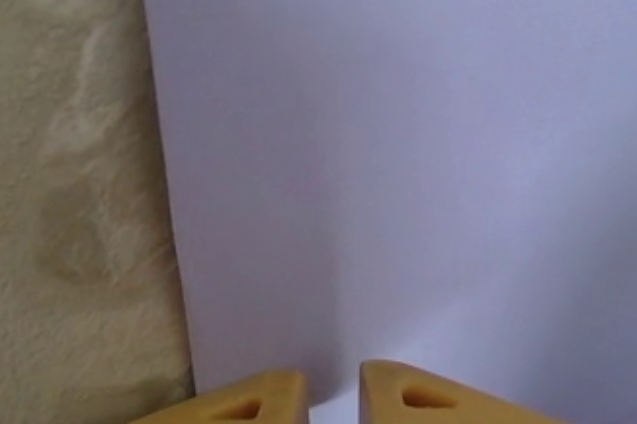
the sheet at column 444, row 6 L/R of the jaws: right
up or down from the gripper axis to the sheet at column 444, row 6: up
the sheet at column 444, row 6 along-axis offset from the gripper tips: 14 mm
